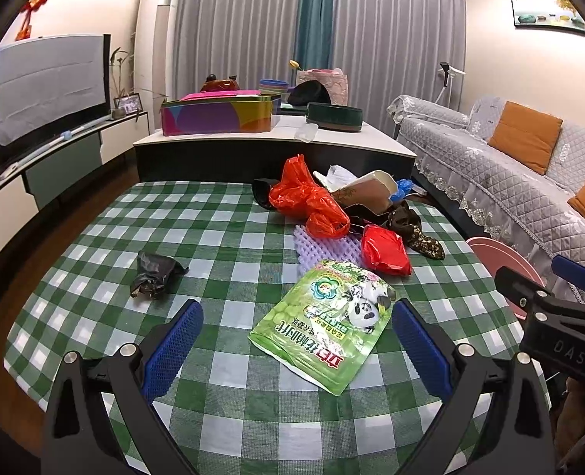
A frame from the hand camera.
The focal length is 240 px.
The depth at the spot at pixel (259, 139) is 40.5 cm.
The depth at the spot at pixel (476, 341) is 18.9 cm.
The depth at the spot at pixel (126, 94) is 131.3 cm.
The depth at the spot at pixel (151, 199) is 40.8 cm.
